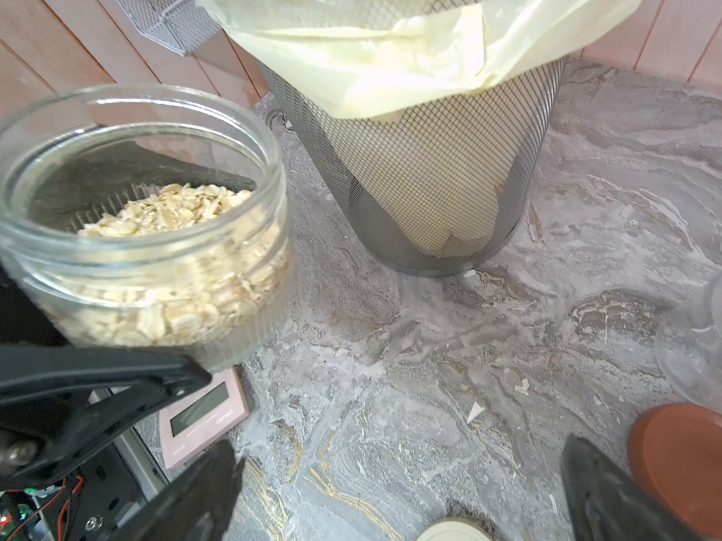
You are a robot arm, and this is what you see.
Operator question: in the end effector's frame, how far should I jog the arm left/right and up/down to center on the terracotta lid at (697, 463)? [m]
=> right: 0.217 m and down: 0.145 m
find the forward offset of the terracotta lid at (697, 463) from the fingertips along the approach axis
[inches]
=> approximately 4.0 in
